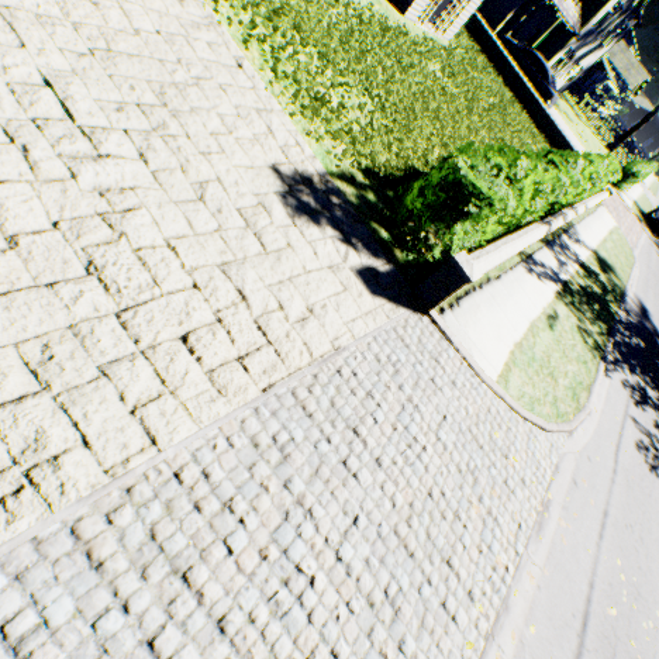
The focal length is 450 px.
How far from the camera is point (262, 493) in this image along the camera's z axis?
371 centimetres

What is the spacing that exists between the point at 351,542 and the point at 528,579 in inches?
106

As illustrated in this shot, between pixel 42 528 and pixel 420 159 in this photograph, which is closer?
pixel 42 528

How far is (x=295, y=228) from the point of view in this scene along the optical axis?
593 cm

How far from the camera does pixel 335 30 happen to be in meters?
10.7

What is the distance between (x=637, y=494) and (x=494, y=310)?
4586mm

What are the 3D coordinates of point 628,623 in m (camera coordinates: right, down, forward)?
(4.23, 4.16, 5.80)

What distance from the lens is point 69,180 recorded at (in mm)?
4288

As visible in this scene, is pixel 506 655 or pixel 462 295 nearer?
pixel 506 655

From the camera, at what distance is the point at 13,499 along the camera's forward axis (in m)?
2.81

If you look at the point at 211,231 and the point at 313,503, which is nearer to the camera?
the point at 313,503

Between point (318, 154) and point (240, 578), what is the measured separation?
242 inches

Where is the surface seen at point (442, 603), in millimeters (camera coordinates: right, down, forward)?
(1105, 2661, 4133)

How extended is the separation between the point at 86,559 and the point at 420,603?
2830 mm

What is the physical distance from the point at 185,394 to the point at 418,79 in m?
12.5

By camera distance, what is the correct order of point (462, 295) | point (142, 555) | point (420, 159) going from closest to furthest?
point (142, 555) → point (462, 295) → point (420, 159)

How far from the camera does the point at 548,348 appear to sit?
347 inches

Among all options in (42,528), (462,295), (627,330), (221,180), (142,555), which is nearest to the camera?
(42,528)

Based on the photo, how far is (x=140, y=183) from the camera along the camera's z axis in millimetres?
4763

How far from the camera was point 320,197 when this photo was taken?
669 cm

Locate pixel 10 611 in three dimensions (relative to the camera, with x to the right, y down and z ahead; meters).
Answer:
(-1.73, 1.55, 2.52)

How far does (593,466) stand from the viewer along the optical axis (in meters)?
7.57

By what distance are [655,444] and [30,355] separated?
40.8 ft
